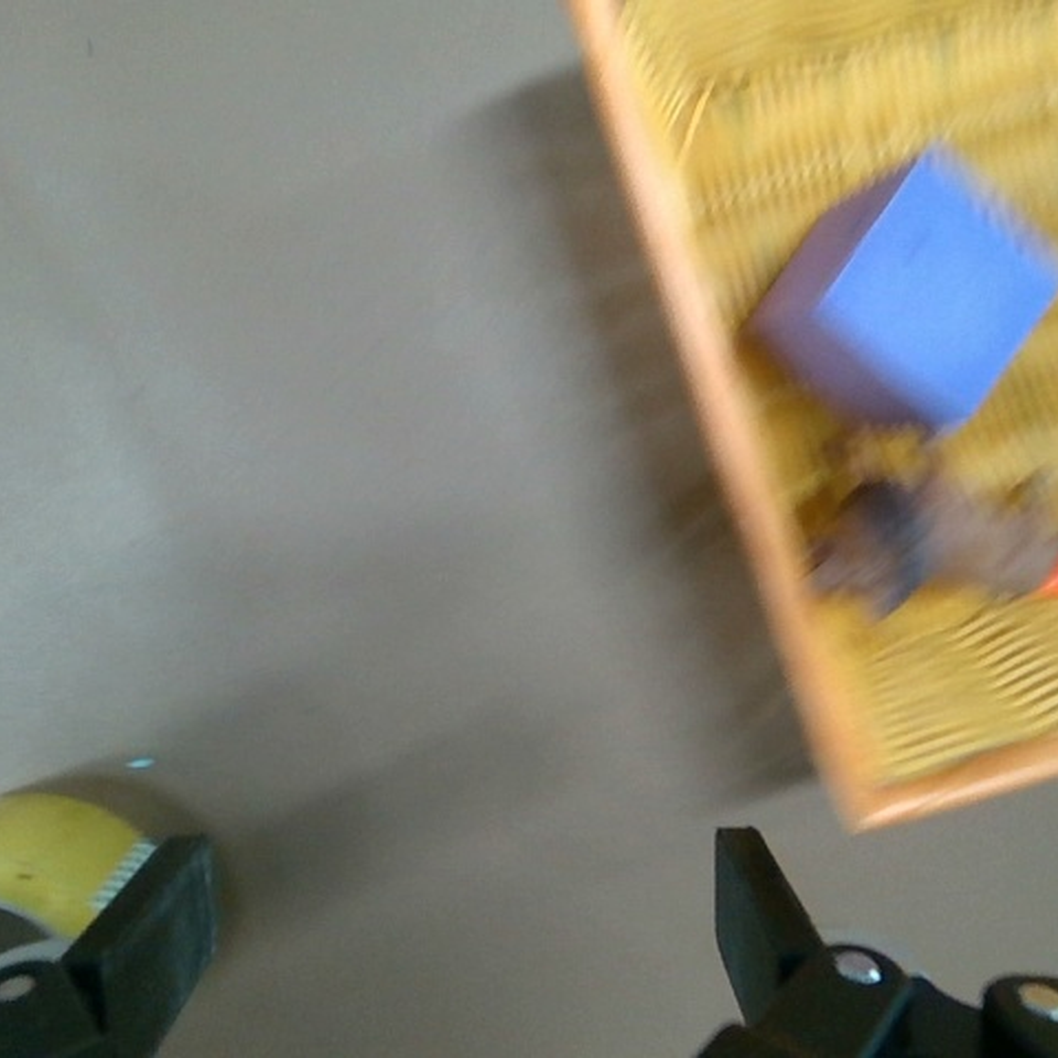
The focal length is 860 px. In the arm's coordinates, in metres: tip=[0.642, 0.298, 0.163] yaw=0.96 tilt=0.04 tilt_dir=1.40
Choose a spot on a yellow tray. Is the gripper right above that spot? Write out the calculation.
Yellow tray: at (748, 111)
Going straight down, the gripper lands at: (477, 645)
Error right in the picture ≈ 0.100 m
Error up in the picture ≈ 0.194 m
Picture right, in the arm's axes = (cos(yaw), sin(yaw)) = (cos(0.96), sin(0.96)) = (0.574, 0.819)
Picture up, in the arm's axes = (-sin(yaw), cos(yaw)) = (-0.819, 0.574)
Move = error right × picture right + error up × picture up = 0.100 × (0.574, 0.819) + 0.194 × (-0.819, 0.574) = (-0.101, 0.193) m
New position = tip + move = (0.642, 0.298) + (-0.101, 0.193) = (0.541, 0.491) m
Length of the move = √((-0.101)² + 0.193²) = 0.218 m
Lined up (within 0.02 m)? 0.218 ≥ 0.02, so no
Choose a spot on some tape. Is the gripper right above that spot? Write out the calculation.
Tape: at (42, 858)
Going straight down, the gripper lands at: (477, 645)
Error right in the picture ≈ -0.143 m
Error up in the picture ≈ -0.057 m
Picture right, in the arm's axes = (cos(yaw), sin(yaw)) = (cos(0.96), sin(0.96)) = (0.574, 0.819)
Picture up, in the arm's axes = (-sin(yaw), cos(yaw)) = (-0.819, 0.574)
Move = error right × picture right + error up × picture up = -0.143 × (0.574, 0.819) + (-0.057) × (-0.819, 0.574) = (-0.035, -0.150) m
New position = tip + move = (0.642, 0.298) + (-0.035, -0.150) = (0.607, 0.148) m
Length of the move = √((-0.035)² + (-0.150)²) = 0.154 m
Lined up (within 0.02 m)? 0.154 ≥ 0.02, so no
